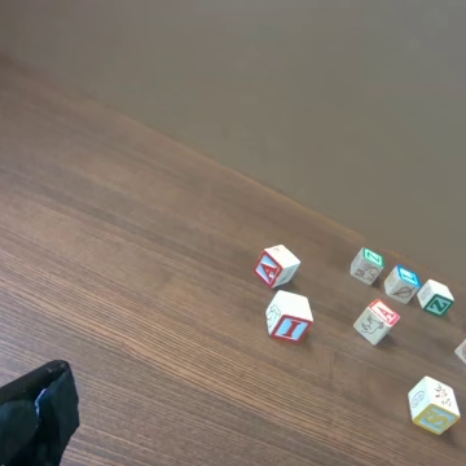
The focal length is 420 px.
When pixel columns are numbered from the left, which object has the smaller column index, the cream cube at x=432, y=405 or the red-numbered cube at x=277, y=264?
Answer:
the red-numbered cube
Which half of a mirrored copy of this photo contains the cream cube at x=432, y=405, right or left?
Answer:
left
